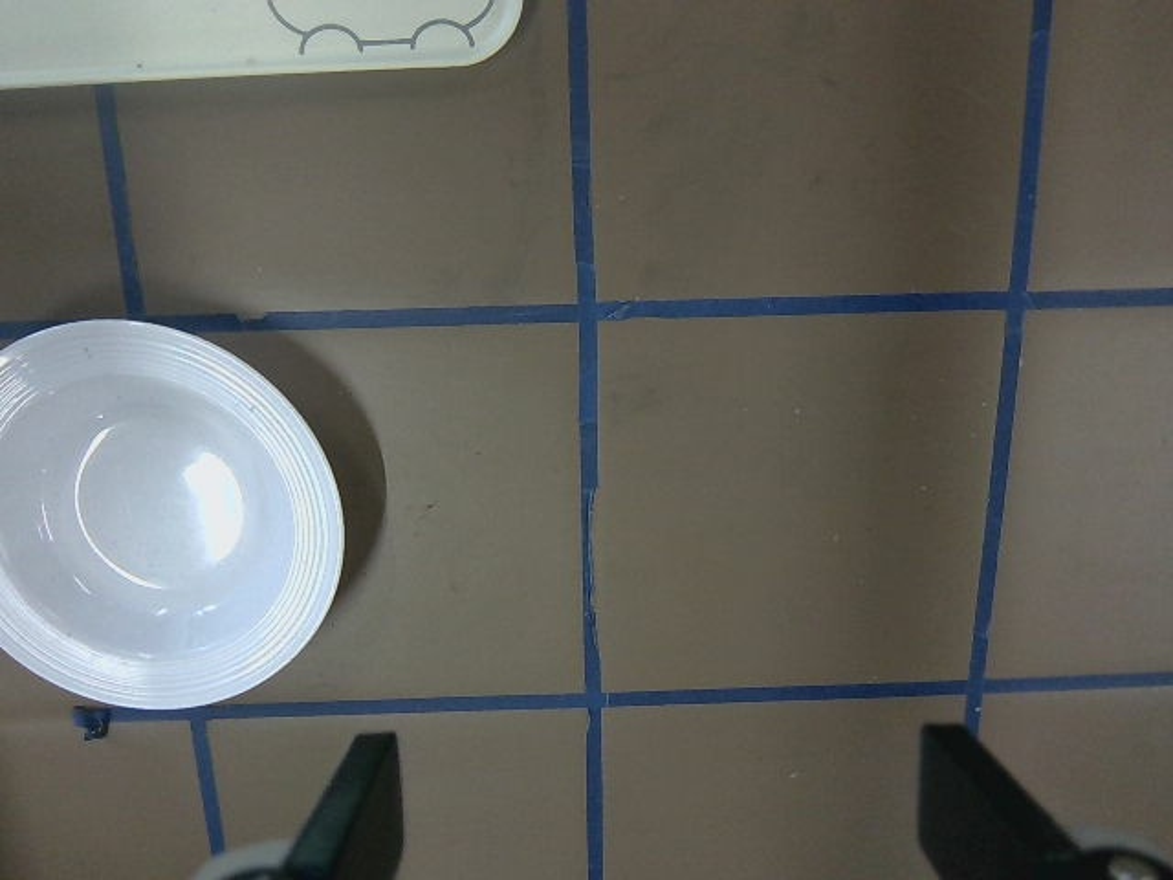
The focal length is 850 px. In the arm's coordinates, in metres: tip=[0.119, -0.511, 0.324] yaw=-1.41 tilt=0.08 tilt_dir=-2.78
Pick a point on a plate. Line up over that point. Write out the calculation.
Plate: at (173, 508)
Going straight down, the gripper lands at: (602, 431)
Offset right in the picture ~ -0.244 m
Offset up in the picture ~ -0.037 m
Picture right, in the arm's axes = (cos(yaw), sin(yaw)) = (cos(-1.41), sin(-1.41)) = (0.160, -0.987)
Picture up, in the arm's axes = (-sin(yaw), cos(yaw)) = (0.987, 0.160)
Move = offset right * picture right + offset up * picture up = -0.244 * (0.160, -0.987) + (-0.037) * (0.987, 0.160) = (-0.076, 0.235) m
Target = tip + move = (0.119, -0.511) + (-0.076, 0.235) = (0.043, -0.276) m
Length of the move = sqrt((-0.076)**2 + 0.235**2) = 0.247 m
Lined up already (within 0.02 m)? 0.247 >= 0.02, so no
